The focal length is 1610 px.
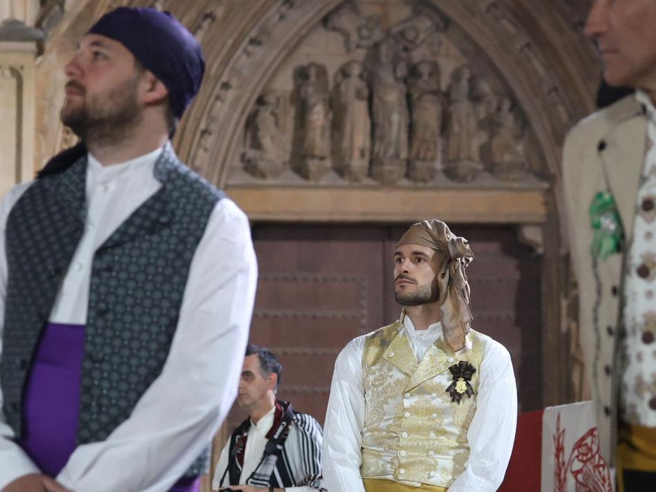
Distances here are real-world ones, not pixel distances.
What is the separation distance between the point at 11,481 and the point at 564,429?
12.0 feet

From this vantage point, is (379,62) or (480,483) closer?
(480,483)

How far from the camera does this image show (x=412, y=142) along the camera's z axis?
11.9m

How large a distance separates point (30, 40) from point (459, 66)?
11.4 ft

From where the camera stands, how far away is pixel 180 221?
2653mm

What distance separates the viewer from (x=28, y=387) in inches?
102

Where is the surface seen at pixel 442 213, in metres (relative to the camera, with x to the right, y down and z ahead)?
(0.85, -0.24, 11.86)

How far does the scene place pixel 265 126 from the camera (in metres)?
11.8

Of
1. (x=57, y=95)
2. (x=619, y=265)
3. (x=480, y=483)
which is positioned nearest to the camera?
(x=619, y=265)

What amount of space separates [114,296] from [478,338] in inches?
89.6

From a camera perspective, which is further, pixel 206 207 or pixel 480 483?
pixel 480 483

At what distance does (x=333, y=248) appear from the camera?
12021 millimetres

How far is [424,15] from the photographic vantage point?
12.1 m

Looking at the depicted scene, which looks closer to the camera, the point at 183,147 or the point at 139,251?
the point at 139,251

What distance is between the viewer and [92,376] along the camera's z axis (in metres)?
2.56

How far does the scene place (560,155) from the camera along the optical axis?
40.9 feet

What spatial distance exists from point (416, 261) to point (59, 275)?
2106 mm

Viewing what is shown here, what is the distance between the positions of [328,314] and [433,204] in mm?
1121

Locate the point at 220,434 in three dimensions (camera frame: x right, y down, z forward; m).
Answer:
(-0.77, 1.37, 11.77)

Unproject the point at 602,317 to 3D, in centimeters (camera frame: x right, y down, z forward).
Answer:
(42, 11, 243)

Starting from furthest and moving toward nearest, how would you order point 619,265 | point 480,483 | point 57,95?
point 57,95, point 480,483, point 619,265

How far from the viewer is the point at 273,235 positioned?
12.0m

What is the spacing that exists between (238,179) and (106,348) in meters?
9.26
